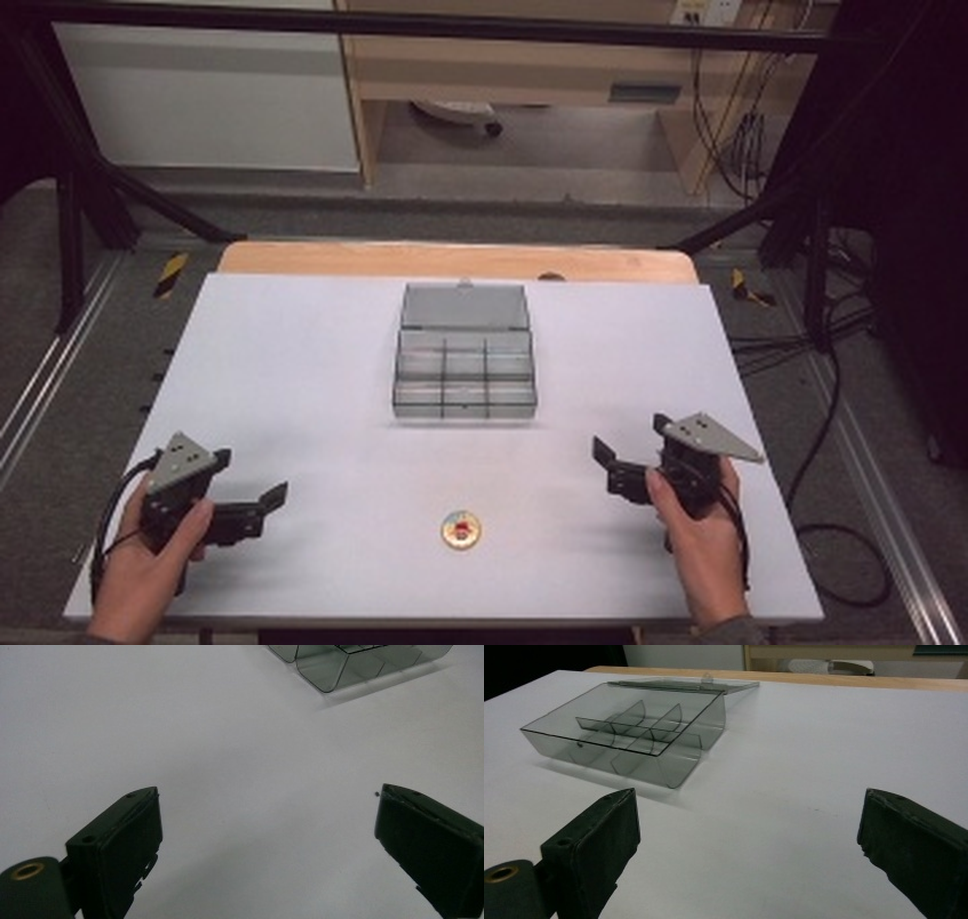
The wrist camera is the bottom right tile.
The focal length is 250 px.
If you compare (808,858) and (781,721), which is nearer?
(808,858)

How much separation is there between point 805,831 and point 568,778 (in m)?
0.24

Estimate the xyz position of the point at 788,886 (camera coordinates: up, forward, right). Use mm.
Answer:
(-64, 152, 38)

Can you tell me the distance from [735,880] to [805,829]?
6.3cm

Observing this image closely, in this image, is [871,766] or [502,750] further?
[502,750]

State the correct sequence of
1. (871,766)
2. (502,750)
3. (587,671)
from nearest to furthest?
1. (871,766)
2. (502,750)
3. (587,671)

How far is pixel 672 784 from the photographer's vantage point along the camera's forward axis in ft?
0.72

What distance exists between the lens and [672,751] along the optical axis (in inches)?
8.16

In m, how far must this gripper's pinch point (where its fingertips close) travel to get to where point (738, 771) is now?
0.13

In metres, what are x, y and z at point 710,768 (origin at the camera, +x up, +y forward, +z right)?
(0.013, 0.245, -0.015)

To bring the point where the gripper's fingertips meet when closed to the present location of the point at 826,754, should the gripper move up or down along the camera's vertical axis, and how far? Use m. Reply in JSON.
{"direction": "up", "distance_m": 0.034}

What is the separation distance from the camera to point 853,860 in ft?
0.52

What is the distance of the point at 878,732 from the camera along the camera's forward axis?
0.851 ft

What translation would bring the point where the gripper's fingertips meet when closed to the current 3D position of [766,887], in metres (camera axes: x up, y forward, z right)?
(-0.059, 0.040, 0.016)

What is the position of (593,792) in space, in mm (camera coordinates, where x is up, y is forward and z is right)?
(-10, 239, -128)

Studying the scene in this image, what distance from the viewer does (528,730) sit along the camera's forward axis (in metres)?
0.25

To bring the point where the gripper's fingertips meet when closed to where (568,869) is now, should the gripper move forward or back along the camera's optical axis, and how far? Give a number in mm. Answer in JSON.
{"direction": "back", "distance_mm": 55}

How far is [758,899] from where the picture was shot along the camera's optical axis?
0.486ft

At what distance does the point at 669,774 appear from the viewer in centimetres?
21.3

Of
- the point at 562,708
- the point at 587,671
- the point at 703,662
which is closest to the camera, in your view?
the point at 562,708

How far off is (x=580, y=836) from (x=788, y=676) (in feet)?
1.49

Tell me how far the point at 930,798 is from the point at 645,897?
0.22m

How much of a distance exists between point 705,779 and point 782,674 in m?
0.32

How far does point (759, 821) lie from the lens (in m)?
0.19

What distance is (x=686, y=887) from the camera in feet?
0.52

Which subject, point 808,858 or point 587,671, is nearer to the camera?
point 808,858

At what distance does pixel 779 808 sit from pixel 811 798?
28 millimetres
